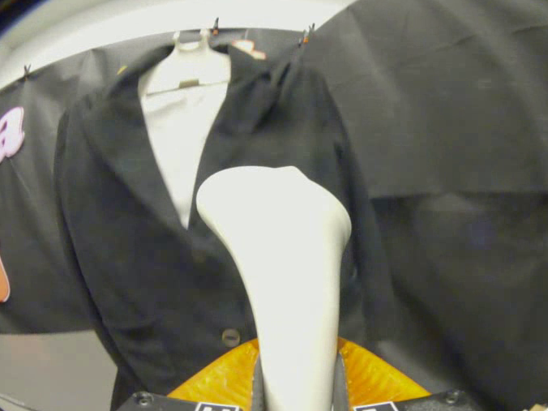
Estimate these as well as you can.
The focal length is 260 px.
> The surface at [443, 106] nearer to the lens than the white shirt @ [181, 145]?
no
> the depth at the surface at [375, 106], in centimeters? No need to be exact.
~56 cm
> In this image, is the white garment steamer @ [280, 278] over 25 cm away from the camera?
no
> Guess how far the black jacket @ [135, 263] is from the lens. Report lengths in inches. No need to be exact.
~10 in
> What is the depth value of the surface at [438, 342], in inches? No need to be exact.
~19 in
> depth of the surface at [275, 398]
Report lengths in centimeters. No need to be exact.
~8 cm
